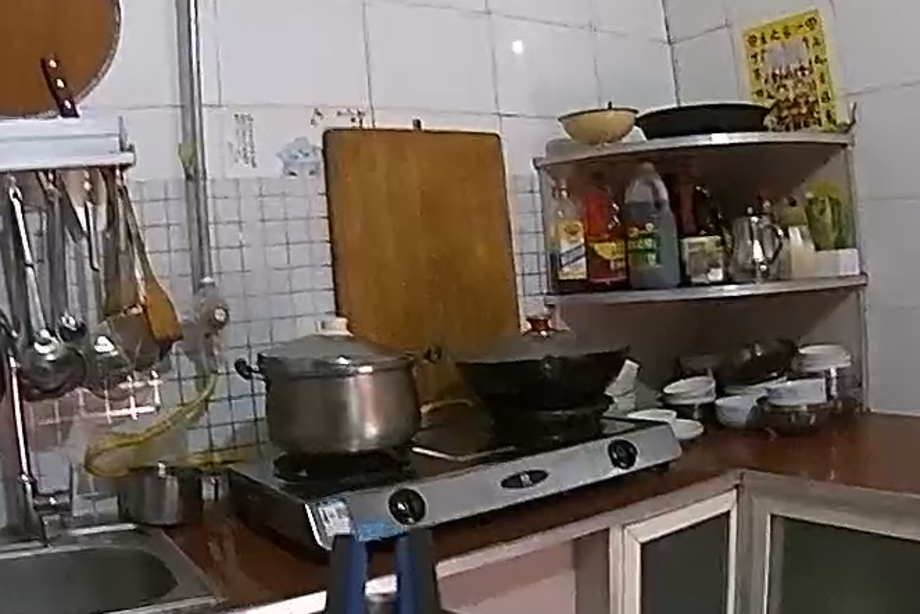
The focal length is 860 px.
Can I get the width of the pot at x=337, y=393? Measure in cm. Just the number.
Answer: 25
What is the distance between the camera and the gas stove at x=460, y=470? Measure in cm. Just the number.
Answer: 126
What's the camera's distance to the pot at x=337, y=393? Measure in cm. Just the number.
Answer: 126
